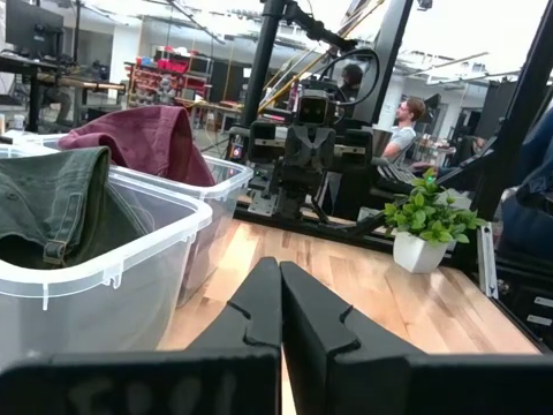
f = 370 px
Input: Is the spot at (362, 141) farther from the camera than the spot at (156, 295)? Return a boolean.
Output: True
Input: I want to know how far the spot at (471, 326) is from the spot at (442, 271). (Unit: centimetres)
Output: About 19.2 centimeters.
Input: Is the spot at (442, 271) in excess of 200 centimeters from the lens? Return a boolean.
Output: False
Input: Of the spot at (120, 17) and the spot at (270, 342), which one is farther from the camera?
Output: The spot at (120, 17).
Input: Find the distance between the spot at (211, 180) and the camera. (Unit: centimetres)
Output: About 50.5 centimeters.
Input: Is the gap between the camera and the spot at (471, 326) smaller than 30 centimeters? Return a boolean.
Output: False
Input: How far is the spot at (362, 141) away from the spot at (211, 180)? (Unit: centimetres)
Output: About 39.7 centimeters.
